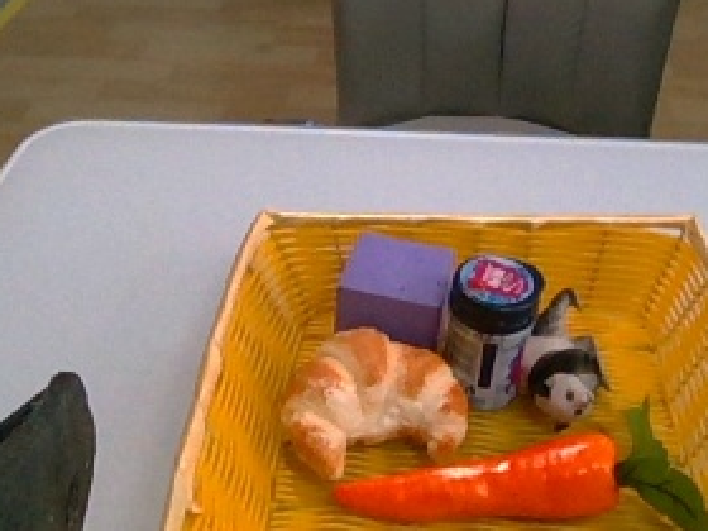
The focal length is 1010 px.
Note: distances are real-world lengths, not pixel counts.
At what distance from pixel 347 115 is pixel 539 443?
0.798m

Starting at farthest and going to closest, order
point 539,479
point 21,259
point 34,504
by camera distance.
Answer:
point 21,259 → point 539,479 → point 34,504

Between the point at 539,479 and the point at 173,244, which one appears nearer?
the point at 539,479

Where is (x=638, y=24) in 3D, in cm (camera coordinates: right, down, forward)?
(32.2, -27.3, 111.5)

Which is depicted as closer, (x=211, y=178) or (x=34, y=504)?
(x=34, y=504)

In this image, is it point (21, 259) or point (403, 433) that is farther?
point (21, 259)

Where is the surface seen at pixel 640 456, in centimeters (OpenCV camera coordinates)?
(14.8, 9.8, 51.8)

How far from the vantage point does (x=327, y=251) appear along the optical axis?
629mm

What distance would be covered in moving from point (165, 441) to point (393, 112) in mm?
810

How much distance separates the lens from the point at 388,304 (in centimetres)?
55.4

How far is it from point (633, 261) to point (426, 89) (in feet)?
2.295

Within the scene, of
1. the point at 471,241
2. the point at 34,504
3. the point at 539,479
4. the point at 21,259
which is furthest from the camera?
the point at 21,259

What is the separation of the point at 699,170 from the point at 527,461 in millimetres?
407

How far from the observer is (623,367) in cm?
60.2

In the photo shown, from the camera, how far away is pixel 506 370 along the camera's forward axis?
1.793ft

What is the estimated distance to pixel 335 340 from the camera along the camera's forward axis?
1.796 ft

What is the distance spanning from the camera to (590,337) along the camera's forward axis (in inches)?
22.87

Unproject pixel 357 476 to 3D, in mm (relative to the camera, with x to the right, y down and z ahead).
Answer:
(3, 108, 528)

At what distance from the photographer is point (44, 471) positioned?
9.1 cm

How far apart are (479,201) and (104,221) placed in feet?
0.934

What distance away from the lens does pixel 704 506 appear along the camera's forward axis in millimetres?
493

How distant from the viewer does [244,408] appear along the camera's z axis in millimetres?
520

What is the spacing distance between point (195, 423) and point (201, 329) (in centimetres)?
19.7
